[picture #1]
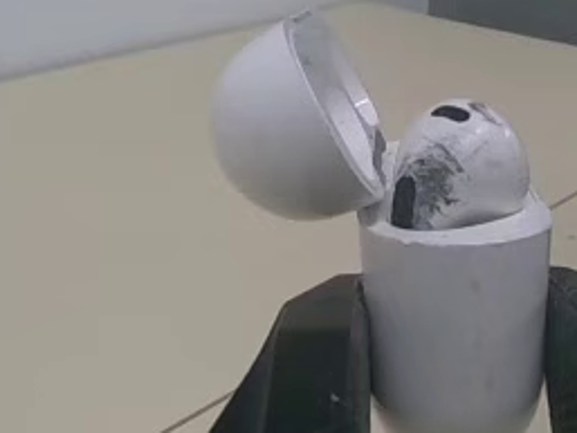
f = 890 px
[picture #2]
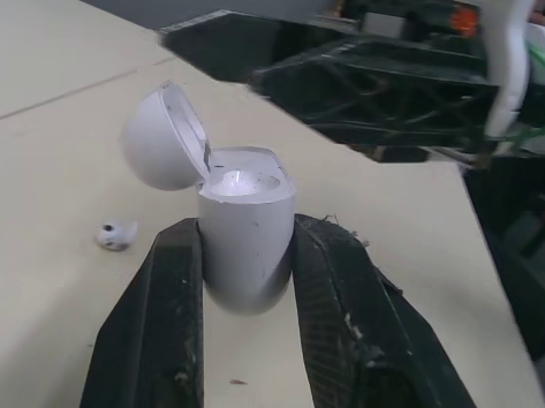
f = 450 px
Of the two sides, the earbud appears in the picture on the left.
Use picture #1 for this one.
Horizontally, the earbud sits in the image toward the right.
